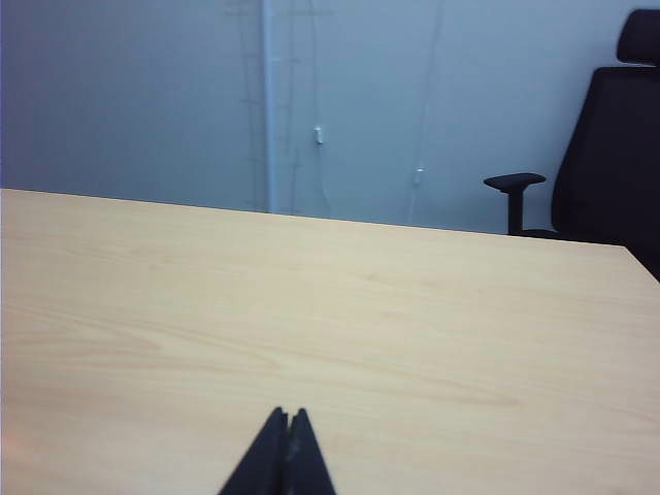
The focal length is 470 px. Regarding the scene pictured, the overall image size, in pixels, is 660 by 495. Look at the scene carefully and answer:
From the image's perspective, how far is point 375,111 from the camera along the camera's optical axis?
1893mm

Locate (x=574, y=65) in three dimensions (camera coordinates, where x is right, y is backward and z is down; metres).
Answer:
(0.861, -1.698, -0.651)

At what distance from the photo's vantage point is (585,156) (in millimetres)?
1607

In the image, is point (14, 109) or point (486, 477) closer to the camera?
point (486, 477)

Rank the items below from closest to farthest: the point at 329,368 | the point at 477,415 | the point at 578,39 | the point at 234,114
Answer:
the point at 477,415 → the point at 329,368 → the point at 578,39 → the point at 234,114

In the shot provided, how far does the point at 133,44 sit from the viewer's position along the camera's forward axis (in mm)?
1970

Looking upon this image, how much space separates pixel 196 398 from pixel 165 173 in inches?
78.42

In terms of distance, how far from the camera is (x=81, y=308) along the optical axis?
0.478m

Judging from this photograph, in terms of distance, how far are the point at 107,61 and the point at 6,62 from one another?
20.23 inches

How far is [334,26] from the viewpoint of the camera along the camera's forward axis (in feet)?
5.908

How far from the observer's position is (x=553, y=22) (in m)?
1.661

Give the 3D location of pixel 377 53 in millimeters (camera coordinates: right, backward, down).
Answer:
(162, -1807, -741)

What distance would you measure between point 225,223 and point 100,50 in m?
1.718

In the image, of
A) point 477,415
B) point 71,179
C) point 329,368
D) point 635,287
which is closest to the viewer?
point 477,415

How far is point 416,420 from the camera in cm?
35.2

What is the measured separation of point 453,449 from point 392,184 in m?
1.724

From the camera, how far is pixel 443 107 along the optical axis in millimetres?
1837

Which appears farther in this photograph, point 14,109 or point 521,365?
point 14,109

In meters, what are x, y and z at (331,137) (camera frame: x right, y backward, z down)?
(-0.018, -1.970, -0.456)

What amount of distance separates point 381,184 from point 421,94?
0.394m

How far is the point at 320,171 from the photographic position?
203.9 centimetres

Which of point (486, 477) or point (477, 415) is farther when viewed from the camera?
point (477, 415)

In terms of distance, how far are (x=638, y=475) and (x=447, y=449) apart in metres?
0.127
